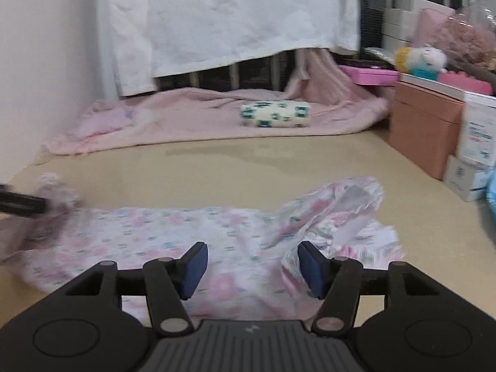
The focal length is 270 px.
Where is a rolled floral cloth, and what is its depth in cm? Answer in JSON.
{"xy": [275, 115], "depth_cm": 53.6}
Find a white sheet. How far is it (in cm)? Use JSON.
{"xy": [226, 2], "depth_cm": 63.1}
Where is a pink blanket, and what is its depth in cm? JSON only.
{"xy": [201, 119], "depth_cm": 62.8}
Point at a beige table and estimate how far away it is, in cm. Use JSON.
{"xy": [290, 159], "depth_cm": 42.8}
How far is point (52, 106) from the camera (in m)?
0.594
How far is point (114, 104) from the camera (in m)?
0.785
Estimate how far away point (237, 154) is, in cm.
45.9
